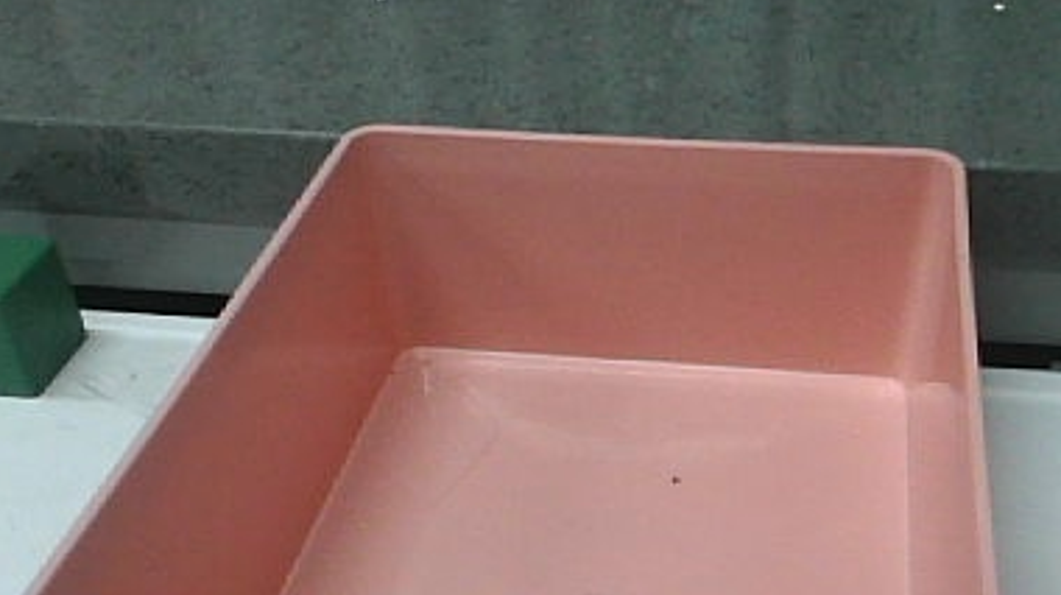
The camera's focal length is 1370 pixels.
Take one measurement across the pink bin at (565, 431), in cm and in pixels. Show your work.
True size: about 24.0 cm
Opposite edges: (51, 565), (989, 565)
Apparent size = 989 - 51 = 938 px
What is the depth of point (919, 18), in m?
0.638
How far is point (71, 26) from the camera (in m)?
0.647
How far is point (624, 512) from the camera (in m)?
0.517
